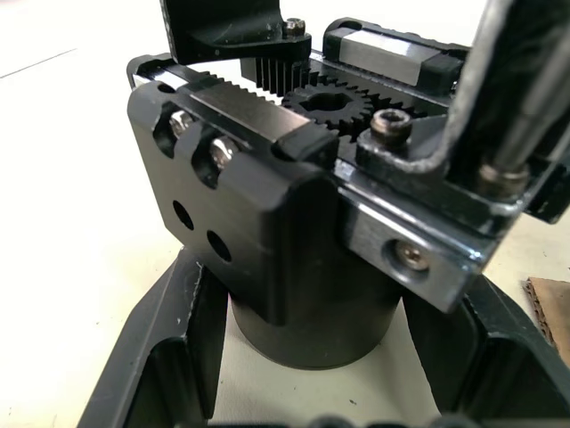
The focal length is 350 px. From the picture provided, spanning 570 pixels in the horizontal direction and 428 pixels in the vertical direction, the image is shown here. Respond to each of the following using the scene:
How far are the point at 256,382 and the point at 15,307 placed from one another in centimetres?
7.4

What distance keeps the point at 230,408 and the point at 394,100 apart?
0.253ft

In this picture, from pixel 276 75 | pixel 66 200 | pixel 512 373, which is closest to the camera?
pixel 512 373

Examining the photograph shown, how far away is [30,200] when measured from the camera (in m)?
0.132

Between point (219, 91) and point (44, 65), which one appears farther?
point (44, 65)

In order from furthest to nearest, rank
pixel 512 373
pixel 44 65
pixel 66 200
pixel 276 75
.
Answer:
pixel 44 65, pixel 66 200, pixel 276 75, pixel 512 373

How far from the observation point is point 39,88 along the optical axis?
20.2 cm

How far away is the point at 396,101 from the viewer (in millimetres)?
63

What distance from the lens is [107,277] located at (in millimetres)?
106

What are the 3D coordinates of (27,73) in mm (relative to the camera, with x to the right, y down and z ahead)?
(-162, -87, 218)

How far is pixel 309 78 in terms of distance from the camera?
0.073m

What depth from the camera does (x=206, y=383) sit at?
64 mm

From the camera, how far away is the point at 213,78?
5.9 cm

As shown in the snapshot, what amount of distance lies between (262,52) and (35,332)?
94 mm

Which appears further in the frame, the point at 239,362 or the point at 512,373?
the point at 239,362

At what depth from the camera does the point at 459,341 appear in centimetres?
6.2

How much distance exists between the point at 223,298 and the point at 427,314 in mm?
43

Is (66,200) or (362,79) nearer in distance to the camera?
(362,79)

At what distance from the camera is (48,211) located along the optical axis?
127mm

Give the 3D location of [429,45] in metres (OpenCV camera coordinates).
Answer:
(0.028, -0.032, 0.068)

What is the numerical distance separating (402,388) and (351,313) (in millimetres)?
33

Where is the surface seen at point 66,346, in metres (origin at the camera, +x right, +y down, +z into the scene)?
(-0.058, 0.035, 0.091)

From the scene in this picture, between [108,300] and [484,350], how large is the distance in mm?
94
